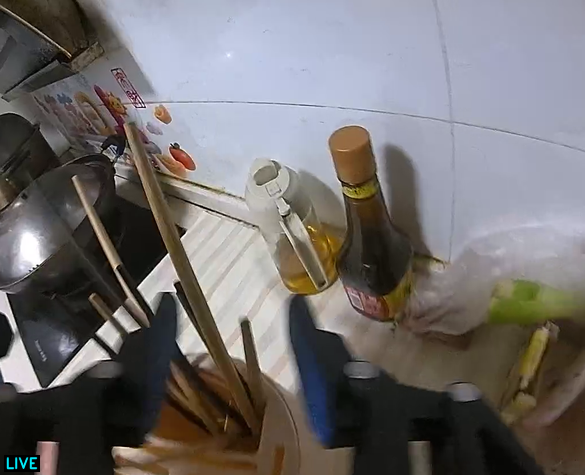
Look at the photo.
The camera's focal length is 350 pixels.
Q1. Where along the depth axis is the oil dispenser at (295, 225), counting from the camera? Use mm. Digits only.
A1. 356

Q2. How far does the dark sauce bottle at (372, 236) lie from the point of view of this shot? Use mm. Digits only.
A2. 314

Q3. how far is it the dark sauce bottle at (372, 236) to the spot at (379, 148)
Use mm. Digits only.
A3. 79

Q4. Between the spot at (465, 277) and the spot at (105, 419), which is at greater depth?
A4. spot at (465, 277)

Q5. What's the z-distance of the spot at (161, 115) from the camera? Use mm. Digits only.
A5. 491

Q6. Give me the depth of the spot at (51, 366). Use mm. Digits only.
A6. 493

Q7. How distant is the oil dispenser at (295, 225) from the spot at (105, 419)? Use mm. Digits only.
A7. 302

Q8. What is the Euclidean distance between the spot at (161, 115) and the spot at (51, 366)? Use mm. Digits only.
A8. 481

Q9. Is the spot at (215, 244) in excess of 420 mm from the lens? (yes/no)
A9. yes

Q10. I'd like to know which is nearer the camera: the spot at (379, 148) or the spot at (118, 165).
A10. spot at (379, 148)

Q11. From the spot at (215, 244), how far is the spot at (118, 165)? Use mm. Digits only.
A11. 429

